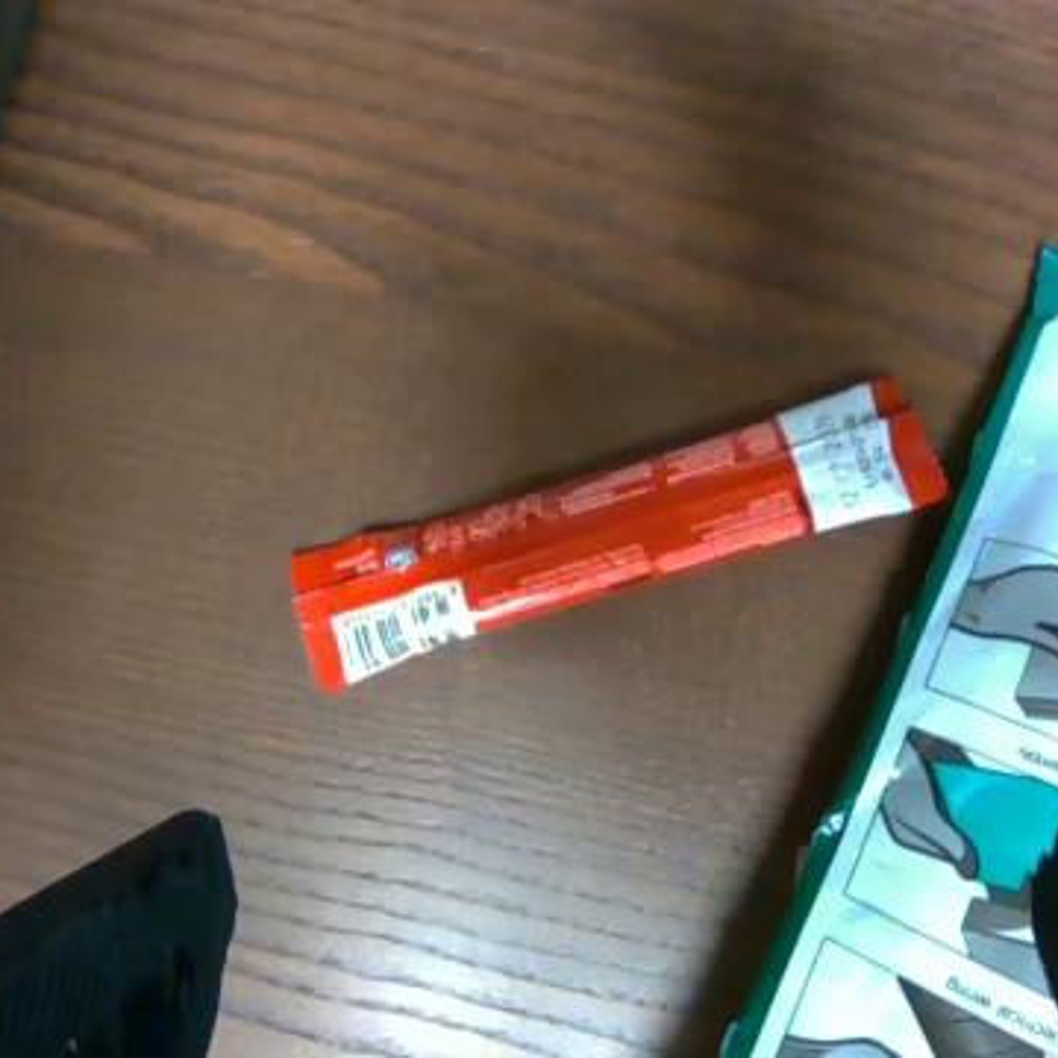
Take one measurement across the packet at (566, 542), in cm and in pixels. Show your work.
Actual size ~ 15.8 cm
Opposite edges: (300, 626), (925, 431)
Size in pixels = sqrt((925 - 300)**2 + (626 - 431)**2) = 655 px
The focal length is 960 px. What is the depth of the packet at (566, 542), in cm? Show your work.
Depth = focal length * actual size / size in pixels = 960 * 15.8 / 655 = 23.2 cm
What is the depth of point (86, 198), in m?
0.241
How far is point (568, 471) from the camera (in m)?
0.237
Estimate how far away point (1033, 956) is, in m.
0.187
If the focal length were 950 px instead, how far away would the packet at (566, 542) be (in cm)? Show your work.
Depth = focal length * actual size / size in pixels = 950 * 15.8 / 655 = 22.9 cm
